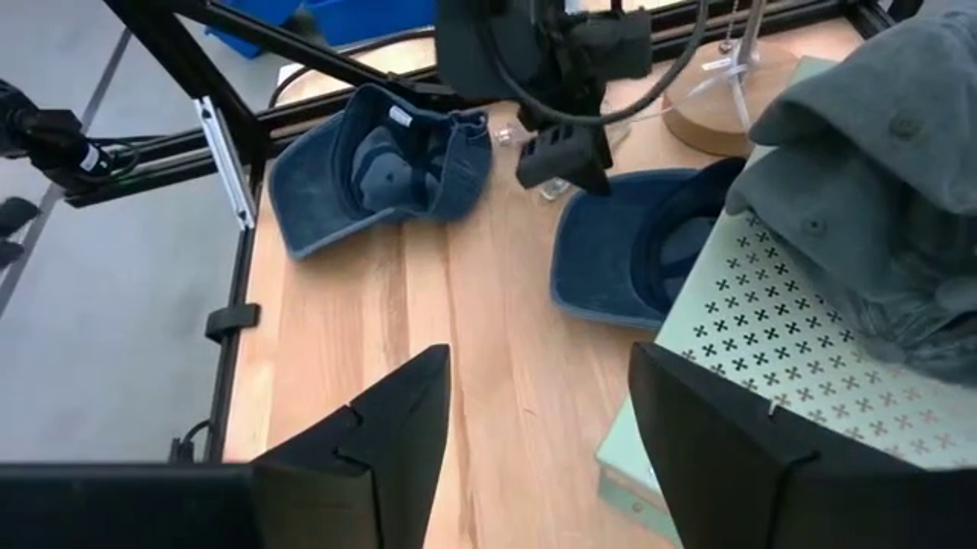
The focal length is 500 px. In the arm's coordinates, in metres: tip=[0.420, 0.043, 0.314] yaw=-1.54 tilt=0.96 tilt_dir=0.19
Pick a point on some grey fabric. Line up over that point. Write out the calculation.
Grey fabric: pixel (860, 189)
Where the gripper would land: (601, 527)
Offset right in the picture: about 0.132 m
Offset up in the picture: about 0.103 m
Picture right, in the arm's axes = (cos(yaw), sin(yaw)) = (cos(-1.54), sin(-1.54)) = (0.031, -1.000)
Picture up, in the arm's axes = (-sin(yaw), cos(yaw)) = (1.000, 0.031)
Move = offset right * picture right + offset up * picture up = 0.132 * (0.031, -1.000) + 0.103 * (1.000, 0.031) = (0.107, -0.129) m
Goal = tip + move = (0.420, 0.043) + (0.107, -0.129) = (0.527, -0.086) m
Length of the move = sqrt(0.107^2 + (-0.129)^2) = 0.168 m
Lined up already (within 0.02 m)? 0.168 >= 0.02, so no
